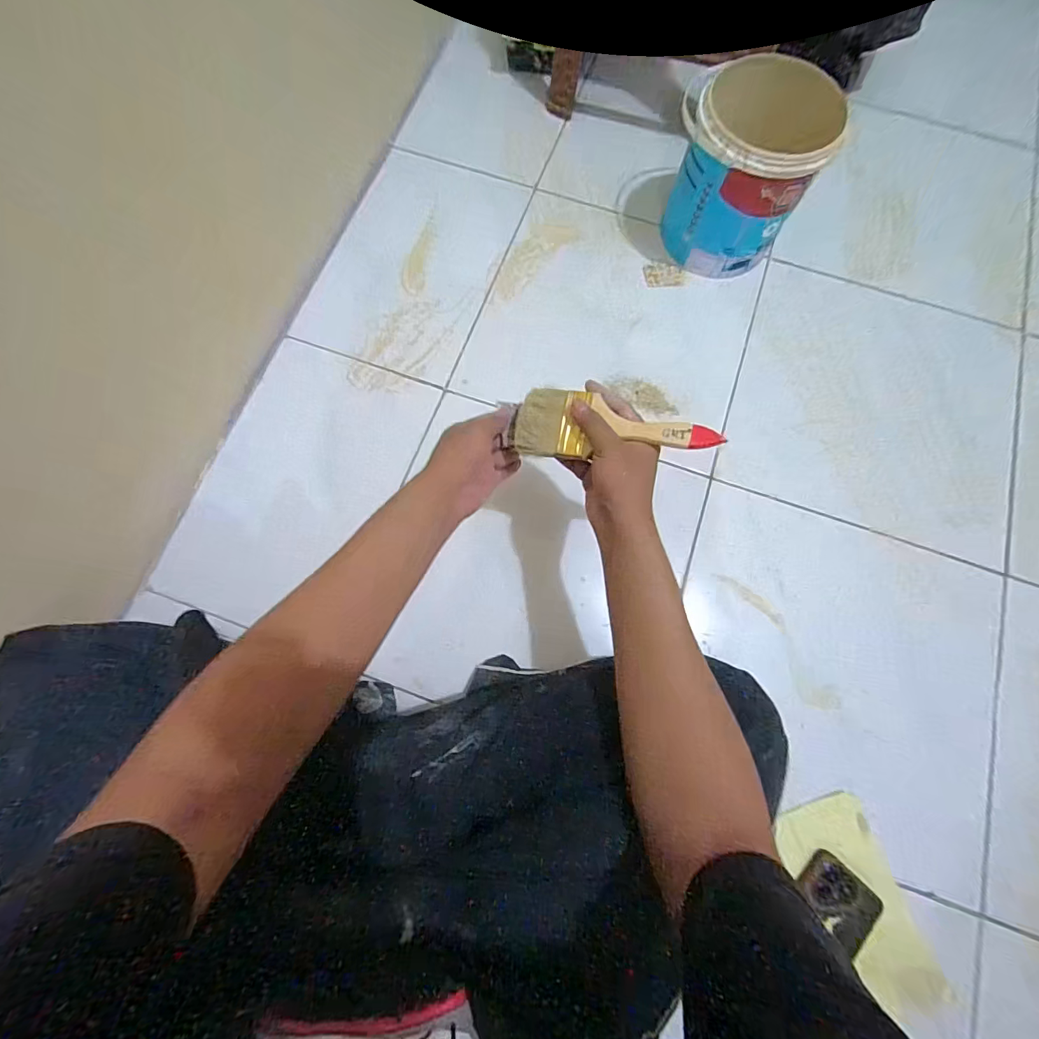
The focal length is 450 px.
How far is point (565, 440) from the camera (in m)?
0.416
